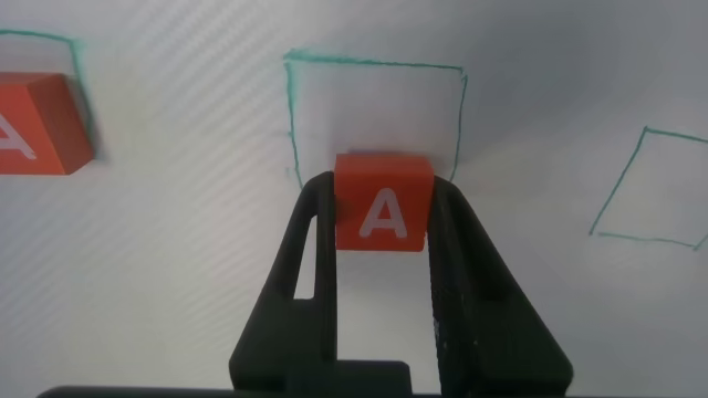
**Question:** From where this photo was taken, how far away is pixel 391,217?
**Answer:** 113 millimeters or so.

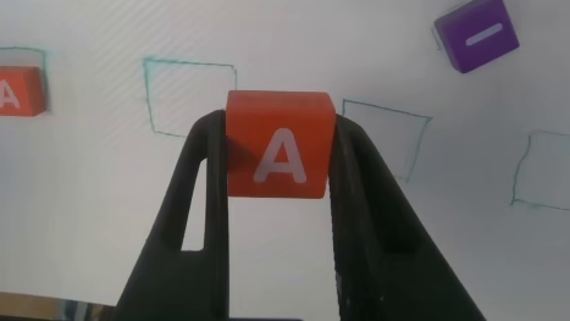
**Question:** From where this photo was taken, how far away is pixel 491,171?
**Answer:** 257 millimeters or so.

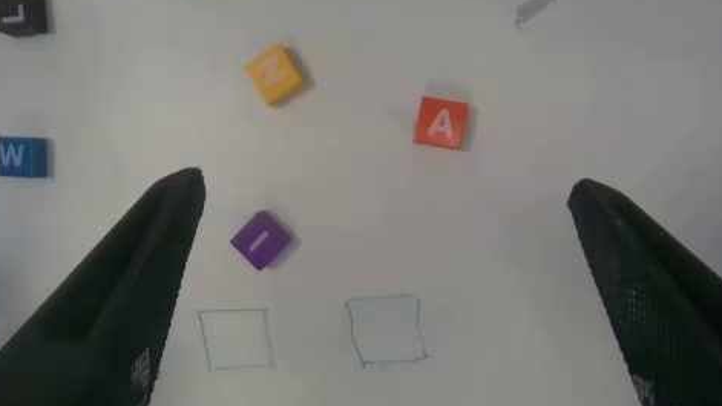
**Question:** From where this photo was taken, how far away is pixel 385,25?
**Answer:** 334 millimeters or so.

